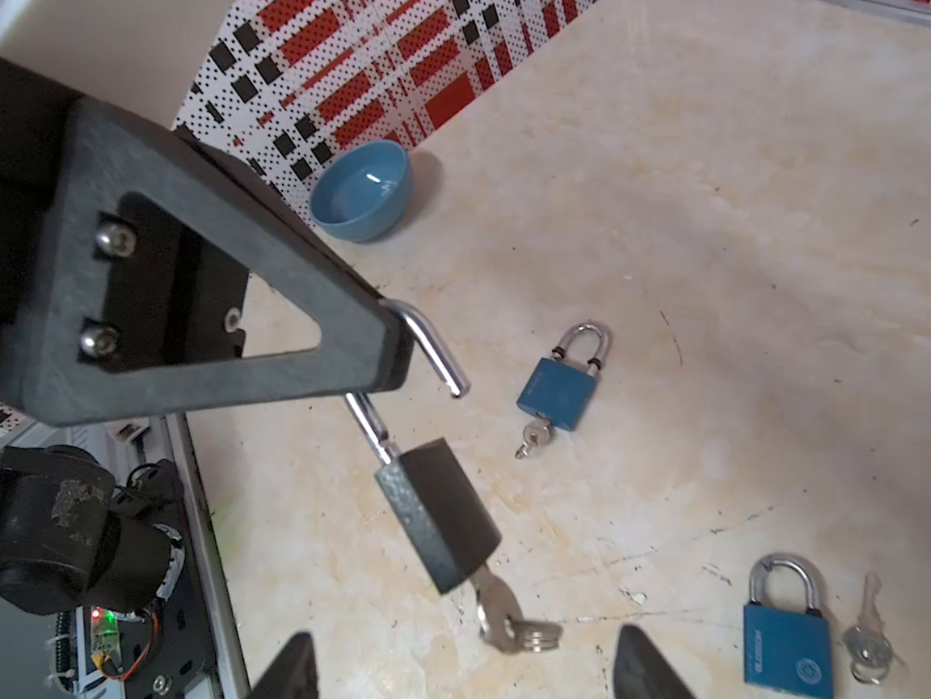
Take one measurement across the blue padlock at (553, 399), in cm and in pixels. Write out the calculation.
Physical size ≈ 11.2 cm
Opposite edges: (524, 457), (593, 322)
Size in the image = sqrt((593 - 524)^2 + (457 - 322)^2) = 152 px
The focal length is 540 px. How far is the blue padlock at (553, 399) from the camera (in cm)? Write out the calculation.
Distance = focal length * physical size / size in the image = 540 * 11.2 / 152 = 39.8 cm
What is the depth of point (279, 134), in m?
0.61
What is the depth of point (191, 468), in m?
0.50
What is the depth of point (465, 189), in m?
0.56
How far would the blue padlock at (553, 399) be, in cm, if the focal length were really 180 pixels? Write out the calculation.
Distance = focal length * physical size / size in the image = 180 * 11.2 / 152 = 13.3 cm
